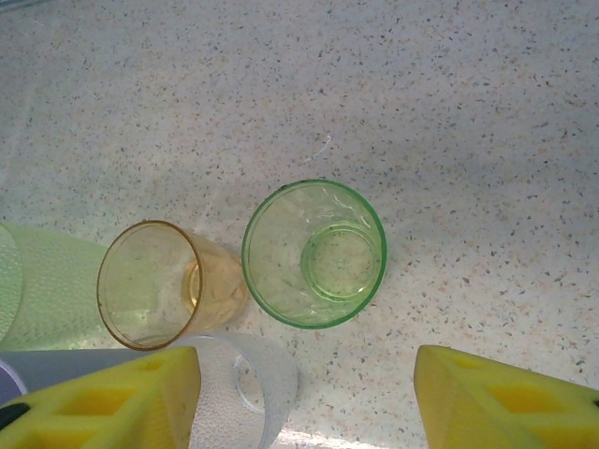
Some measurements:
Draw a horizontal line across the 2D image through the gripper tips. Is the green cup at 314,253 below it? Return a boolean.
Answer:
false
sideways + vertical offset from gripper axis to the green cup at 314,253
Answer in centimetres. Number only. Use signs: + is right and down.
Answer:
[0.7, 5.7]
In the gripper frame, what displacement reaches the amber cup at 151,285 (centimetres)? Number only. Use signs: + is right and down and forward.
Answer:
[-10.6, 7.5, 14.0]
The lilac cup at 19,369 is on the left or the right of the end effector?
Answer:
left
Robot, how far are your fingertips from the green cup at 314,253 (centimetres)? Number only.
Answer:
16.5
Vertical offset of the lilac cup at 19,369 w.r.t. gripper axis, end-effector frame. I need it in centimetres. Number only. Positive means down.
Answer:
6.0
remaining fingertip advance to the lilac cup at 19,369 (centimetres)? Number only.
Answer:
5.2
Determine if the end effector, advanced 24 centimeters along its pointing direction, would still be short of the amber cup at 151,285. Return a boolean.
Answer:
false
